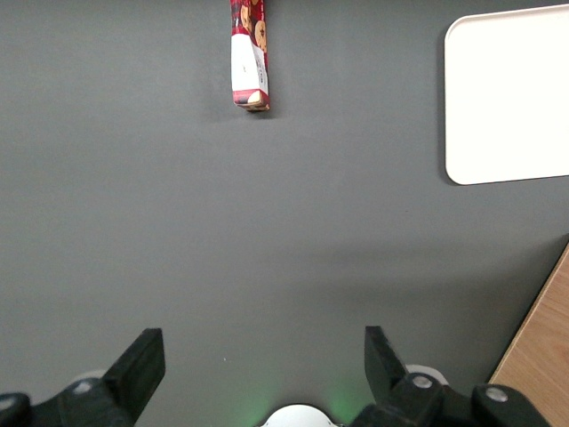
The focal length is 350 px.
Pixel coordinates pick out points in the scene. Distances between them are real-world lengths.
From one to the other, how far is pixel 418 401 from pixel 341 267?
53.9cm

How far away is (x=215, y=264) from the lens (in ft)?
2.081

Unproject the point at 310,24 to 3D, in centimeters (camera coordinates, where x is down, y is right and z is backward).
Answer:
(-31.1, 3.8, -55.1)

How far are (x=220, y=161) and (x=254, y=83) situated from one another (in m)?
0.155

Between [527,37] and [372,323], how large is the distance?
1.779ft

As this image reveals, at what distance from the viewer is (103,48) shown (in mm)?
565

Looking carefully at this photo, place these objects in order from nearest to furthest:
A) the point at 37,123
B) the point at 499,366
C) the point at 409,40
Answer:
the point at 409,40 < the point at 37,123 < the point at 499,366

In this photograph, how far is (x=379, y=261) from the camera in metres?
0.624

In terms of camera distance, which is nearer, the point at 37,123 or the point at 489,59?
the point at 489,59

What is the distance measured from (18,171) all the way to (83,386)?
2.198 feet

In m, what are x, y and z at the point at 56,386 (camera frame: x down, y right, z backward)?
(0.341, -0.467, -0.695)

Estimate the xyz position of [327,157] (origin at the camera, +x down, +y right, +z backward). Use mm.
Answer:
(-105, 70, -592)

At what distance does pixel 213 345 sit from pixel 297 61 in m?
0.537

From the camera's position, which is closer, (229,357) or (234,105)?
(234,105)

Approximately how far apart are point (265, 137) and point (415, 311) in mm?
420

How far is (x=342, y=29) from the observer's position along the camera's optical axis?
55.1 centimetres

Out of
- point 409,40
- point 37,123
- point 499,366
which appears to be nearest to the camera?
point 409,40

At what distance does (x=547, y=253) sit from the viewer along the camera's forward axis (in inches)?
24.15

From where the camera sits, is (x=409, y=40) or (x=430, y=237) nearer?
(x=409, y=40)

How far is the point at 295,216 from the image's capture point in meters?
0.613

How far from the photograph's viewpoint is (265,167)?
0.598 m

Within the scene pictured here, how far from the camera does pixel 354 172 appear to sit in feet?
1.955

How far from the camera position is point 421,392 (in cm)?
9.8
